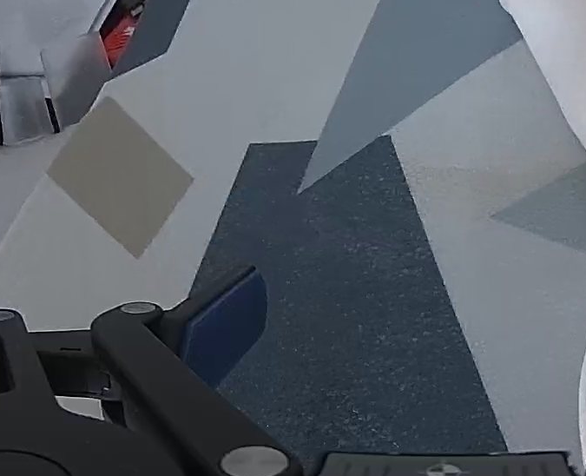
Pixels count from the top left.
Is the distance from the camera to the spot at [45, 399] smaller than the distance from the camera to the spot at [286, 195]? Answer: yes
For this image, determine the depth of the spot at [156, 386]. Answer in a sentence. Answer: The spot at [156, 386] sits 0.085 m from the camera.
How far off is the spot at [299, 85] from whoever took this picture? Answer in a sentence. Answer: The distance from the camera to the spot at [299, 85] is 0.261 m.
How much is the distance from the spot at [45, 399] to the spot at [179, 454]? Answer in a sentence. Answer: A string stretched from the spot at [45, 399] to the spot at [179, 454] would measure 0.019 m.
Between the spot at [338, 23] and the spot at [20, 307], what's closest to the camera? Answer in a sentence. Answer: Between the spot at [338, 23] and the spot at [20, 307], the one more in the foreground is the spot at [20, 307].
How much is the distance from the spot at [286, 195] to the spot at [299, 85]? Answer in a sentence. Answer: A string stretched from the spot at [286, 195] to the spot at [299, 85] would measure 0.057 m.
